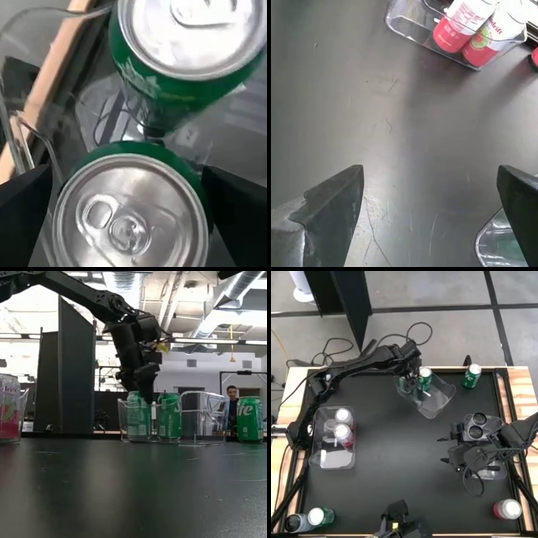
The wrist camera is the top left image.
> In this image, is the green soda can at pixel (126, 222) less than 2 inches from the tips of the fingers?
yes
